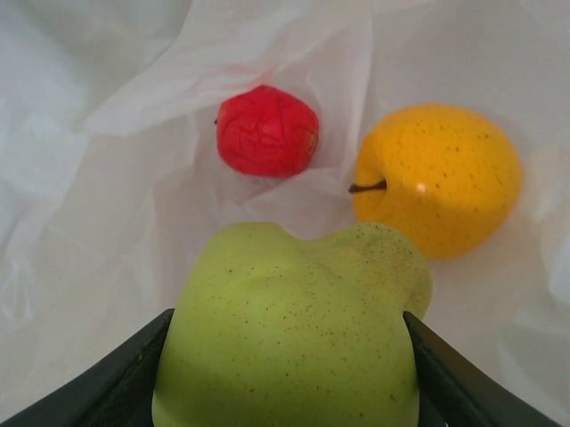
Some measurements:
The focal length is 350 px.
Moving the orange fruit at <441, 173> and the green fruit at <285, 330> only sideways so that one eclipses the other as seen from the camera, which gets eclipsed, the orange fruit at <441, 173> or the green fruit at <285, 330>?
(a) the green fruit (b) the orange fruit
(b) the orange fruit
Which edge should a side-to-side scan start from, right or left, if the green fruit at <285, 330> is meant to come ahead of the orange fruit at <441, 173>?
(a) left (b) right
(a) left
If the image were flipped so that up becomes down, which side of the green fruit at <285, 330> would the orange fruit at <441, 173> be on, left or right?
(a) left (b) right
(b) right
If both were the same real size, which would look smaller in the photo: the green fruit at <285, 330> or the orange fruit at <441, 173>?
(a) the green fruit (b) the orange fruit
(b) the orange fruit
